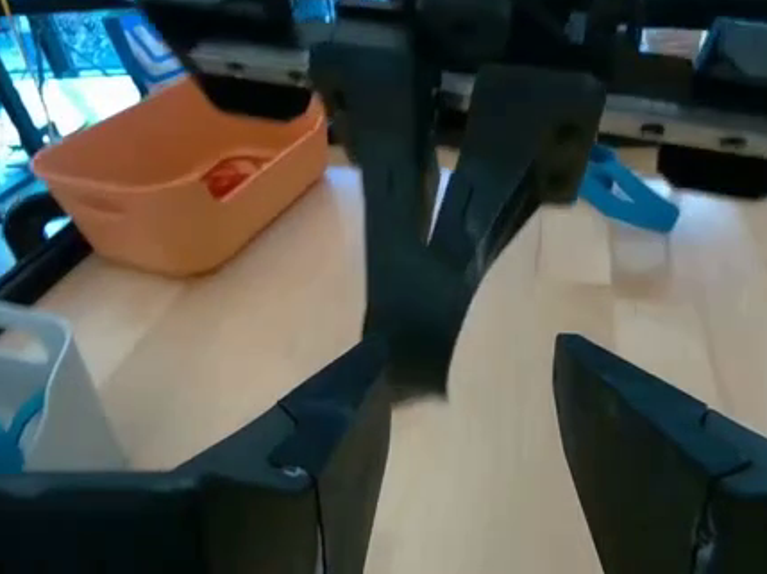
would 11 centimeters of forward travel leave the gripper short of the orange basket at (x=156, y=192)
Yes.
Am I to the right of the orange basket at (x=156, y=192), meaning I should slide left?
Yes.
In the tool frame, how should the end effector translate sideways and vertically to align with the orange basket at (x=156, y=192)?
Left: 17.1 centimeters and down: 2.5 centimeters.
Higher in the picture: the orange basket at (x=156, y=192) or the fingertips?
The orange basket at (x=156, y=192).
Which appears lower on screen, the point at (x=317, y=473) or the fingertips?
The point at (x=317, y=473).
